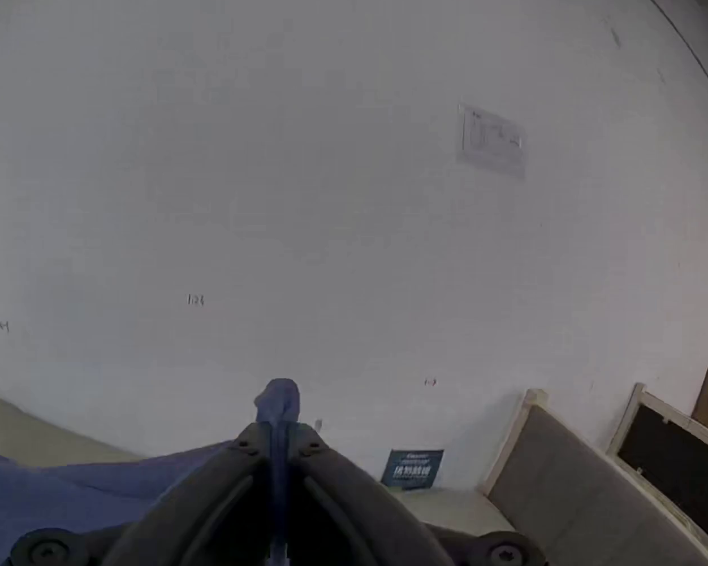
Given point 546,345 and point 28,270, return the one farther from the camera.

point 546,345

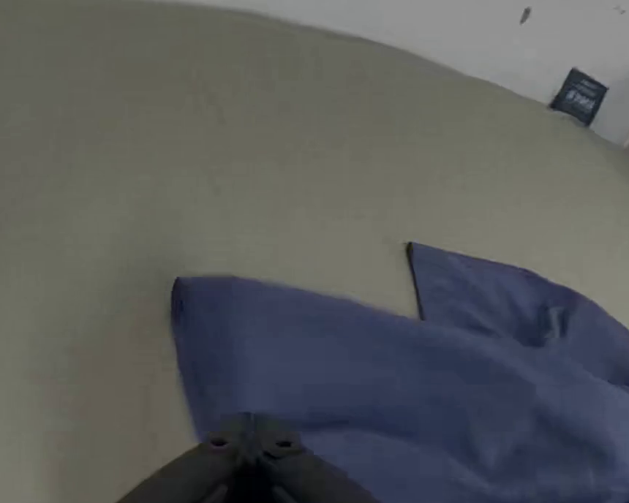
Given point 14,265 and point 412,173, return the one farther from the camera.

point 412,173

